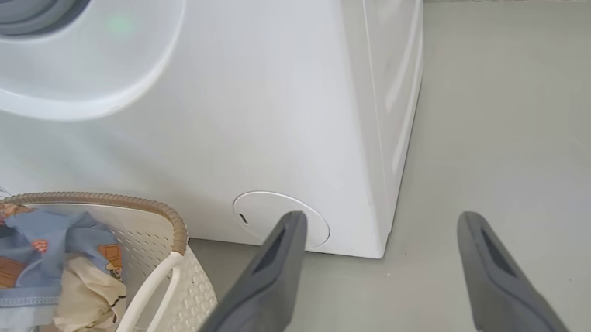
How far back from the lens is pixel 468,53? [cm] 62.8 cm.
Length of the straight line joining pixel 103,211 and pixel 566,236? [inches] 19.1 in.
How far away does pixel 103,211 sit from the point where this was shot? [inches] 16.8 in.
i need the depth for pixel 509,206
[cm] 40.9 cm.
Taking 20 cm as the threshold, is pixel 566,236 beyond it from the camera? Yes.
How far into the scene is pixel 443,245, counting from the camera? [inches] 15.8 in.
